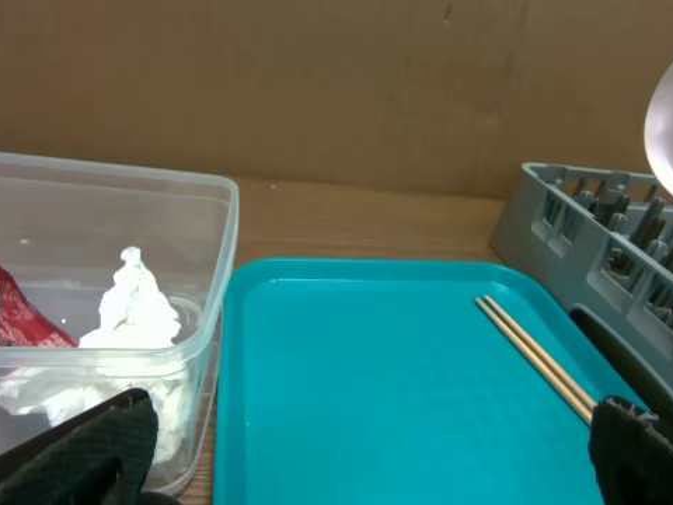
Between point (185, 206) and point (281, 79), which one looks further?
point (281, 79)

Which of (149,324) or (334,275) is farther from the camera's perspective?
(334,275)

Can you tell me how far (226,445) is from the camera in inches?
10.14

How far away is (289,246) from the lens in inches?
18.57

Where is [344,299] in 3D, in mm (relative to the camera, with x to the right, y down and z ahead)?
(8, 42, 404)

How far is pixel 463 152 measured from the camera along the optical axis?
62.0 centimetres

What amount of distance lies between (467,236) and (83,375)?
0.448m

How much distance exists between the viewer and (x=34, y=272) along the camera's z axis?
360mm

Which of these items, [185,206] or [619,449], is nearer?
[619,449]

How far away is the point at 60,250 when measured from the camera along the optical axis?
0.352m

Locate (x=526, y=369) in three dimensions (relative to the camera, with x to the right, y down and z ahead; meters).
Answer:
(0.153, 0.094, 0.353)

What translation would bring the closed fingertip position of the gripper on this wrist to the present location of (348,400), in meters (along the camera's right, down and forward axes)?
(0.001, 0.066, 0.214)

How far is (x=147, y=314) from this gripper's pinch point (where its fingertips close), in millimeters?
236

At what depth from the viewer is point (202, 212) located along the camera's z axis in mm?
339

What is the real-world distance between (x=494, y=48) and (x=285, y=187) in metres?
0.314

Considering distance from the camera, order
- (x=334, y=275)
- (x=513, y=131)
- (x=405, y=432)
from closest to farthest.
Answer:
(x=405, y=432)
(x=334, y=275)
(x=513, y=131)

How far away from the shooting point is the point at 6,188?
324 millimetres

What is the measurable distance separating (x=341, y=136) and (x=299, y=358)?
1.123ft

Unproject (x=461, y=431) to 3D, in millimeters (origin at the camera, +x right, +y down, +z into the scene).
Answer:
(84, 119, 296)

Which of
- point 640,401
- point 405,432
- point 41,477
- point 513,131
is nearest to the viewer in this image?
point 41,477

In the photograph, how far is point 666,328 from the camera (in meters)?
0.318

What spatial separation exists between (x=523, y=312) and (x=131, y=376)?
346mm

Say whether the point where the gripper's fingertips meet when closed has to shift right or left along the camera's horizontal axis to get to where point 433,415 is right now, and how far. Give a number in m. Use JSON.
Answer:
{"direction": "right", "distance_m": 0.060}

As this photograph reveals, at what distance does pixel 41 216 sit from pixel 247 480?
0.233 meters

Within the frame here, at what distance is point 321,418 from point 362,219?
297mm

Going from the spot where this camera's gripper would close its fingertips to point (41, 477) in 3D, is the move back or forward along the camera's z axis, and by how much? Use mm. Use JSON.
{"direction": "back", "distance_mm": 28}

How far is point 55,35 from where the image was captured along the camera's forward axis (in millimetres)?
506
